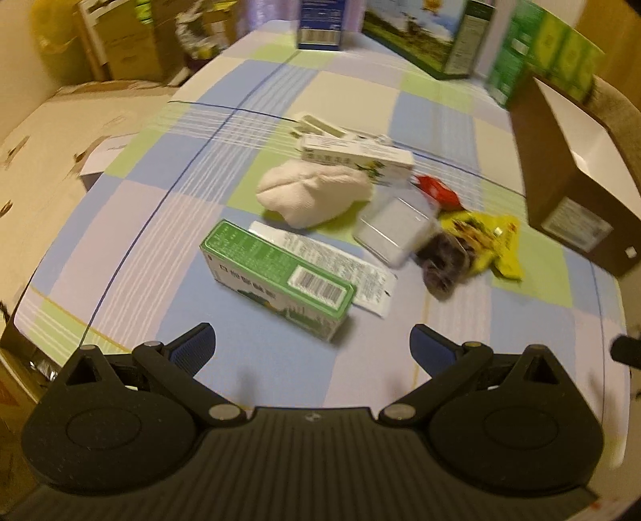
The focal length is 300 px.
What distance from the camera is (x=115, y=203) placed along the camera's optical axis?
29.2 centimetres

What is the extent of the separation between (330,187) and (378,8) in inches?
23.43

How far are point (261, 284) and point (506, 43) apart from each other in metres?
0.67

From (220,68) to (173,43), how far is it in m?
0.77

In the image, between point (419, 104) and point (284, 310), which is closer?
point (284, 310)

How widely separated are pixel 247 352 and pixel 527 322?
11.41 inches

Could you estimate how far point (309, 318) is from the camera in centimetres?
21.3

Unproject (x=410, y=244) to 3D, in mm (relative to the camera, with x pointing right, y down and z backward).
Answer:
(100, -11, -298)

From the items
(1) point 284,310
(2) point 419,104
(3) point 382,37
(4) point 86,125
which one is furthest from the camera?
(4) point 86,125

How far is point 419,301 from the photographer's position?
0.868 ft

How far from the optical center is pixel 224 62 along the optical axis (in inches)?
18.49

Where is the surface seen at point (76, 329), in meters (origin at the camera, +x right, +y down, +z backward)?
(-0.228, 0.072, -0.214)

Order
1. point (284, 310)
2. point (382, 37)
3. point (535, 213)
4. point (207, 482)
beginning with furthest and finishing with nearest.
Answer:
point (382, 37), point (535, 213), point (284, 310), point (207, 482)

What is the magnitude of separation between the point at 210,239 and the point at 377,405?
0.604 feet

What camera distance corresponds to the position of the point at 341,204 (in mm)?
280

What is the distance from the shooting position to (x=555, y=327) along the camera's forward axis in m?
0.26

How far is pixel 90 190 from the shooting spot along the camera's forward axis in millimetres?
298

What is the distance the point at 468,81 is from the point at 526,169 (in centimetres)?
31.1

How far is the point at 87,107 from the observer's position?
0.86m

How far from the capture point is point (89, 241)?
263 millimetres

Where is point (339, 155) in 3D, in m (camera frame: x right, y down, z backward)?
(0.029, -0.106, -0.308)

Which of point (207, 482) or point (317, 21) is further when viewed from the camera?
point (317, 21)

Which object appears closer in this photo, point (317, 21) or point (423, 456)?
point (423, 456)
